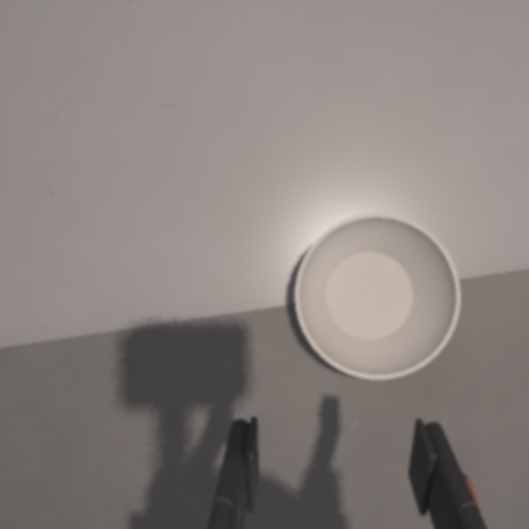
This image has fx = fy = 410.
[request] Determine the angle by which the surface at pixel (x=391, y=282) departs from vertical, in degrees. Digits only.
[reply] 90
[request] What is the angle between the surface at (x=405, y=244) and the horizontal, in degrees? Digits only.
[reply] 53
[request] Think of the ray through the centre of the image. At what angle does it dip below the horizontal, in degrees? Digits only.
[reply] 84
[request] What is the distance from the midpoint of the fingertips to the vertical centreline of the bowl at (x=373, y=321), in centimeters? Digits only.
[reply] 5
